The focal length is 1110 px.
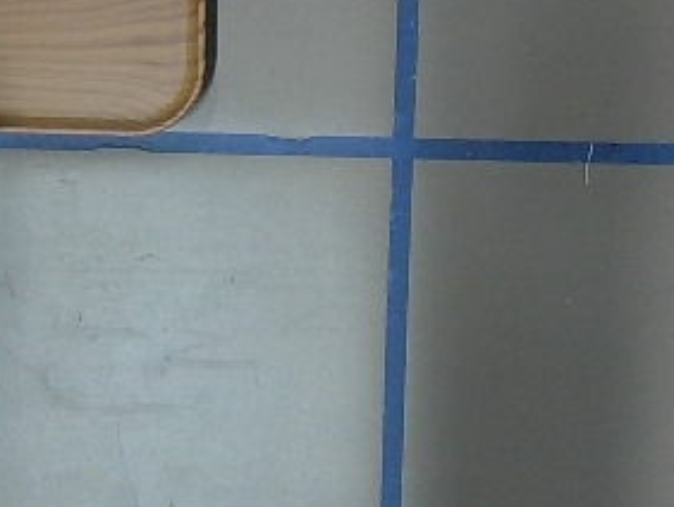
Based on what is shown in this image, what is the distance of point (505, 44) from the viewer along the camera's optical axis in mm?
509

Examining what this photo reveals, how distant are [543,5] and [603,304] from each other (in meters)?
0.143

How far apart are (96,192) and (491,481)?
23.4cm

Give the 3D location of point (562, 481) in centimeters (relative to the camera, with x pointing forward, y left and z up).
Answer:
(53.9, -10.8, -10.9)

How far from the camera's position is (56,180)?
523 millimetres

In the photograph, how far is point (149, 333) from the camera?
1.748 feet

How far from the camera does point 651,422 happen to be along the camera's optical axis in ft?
1.752

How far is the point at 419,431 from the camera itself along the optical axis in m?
0.537

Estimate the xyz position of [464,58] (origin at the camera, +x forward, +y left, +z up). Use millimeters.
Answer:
(510, -59, 91)

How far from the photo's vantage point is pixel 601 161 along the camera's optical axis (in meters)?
0.516

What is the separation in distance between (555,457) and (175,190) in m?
0.222

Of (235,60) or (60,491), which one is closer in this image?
(235,60)

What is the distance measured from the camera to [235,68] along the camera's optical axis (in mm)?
513

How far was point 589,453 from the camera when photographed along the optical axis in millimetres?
537

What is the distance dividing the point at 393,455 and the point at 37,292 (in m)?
0.188

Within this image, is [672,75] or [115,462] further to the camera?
[115,462]

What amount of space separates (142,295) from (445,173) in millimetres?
156

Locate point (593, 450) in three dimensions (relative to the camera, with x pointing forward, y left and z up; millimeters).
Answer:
(537, -123, -94)

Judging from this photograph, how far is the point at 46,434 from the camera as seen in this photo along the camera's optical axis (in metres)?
0.542

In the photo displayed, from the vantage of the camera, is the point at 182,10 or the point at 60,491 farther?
the point at 60,491

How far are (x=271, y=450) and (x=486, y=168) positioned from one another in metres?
0.171
